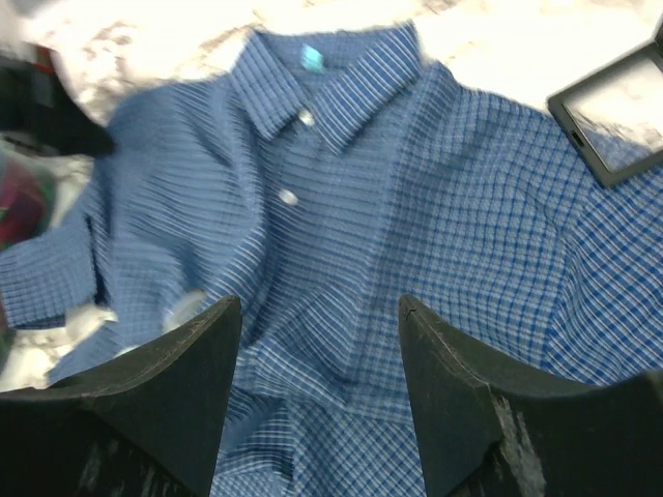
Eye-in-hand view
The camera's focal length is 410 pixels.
range offset the spot at (553, 124) behind the spot at (169, 361) = 17.9 centimeters
the spot at (415, 483) distance from the spot at (465, 349) = 21.9 centimeters
dist the spot at (226, 58) to the spot at (311, 288) = 26.4 centimeters
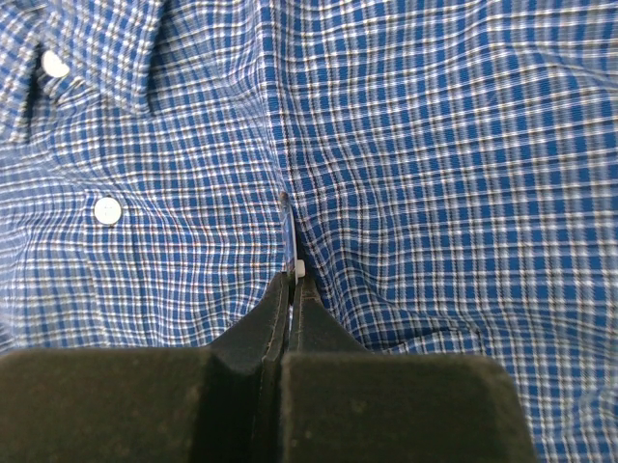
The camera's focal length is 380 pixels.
range offset the spot at (162, 304) behind the spot at (584, 233) = 5.3 centimeters
the spot at (62, 118) distance from the spot at (584, 233) = 22.1 centimeters
dist the spot at (162, 304) to the spot at (141, 317) = 1.7 centimeters
